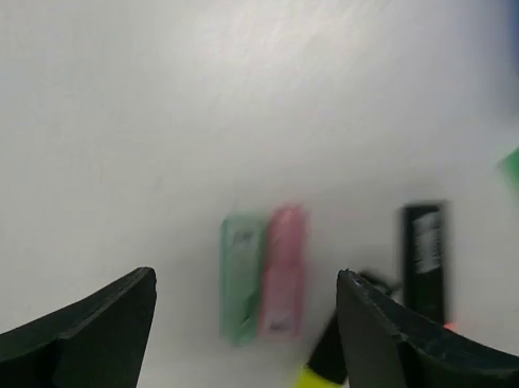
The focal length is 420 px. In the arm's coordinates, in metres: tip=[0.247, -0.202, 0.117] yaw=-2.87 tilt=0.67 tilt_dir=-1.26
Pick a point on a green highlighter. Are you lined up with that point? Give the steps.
Green highlighter: at (244, 232)
Spot straight below the gripper: (254, 229)
Error right in the picture ≈ -0.006 m
Error up in the picture ≈ -0.003 m
Picture right, in the arm's axes = (cos(yaw), sin(yaw)) = (cos(-2.87), sin(-2.87)) = (-0.963, -0.268)
Picture up, in the arm's axes = (-sin(yaw), cos(yaw)) = (0.268, -0.963)
Move = error right × picture right + error up × picture up = -0.006 × (-0.963, -0.268) + (-0.003) × (0.268, -0.963) = (0.005, 0.004) m
Goal = tip + move = (0.247, -0.202) + (0.005, 0.004) = (0.252, -0.198) m
Distance to move = √(0.005² + 0.004²) = 0.006 m
Lined up (within 0.02 m)? 0.006 < 0.02, so yes
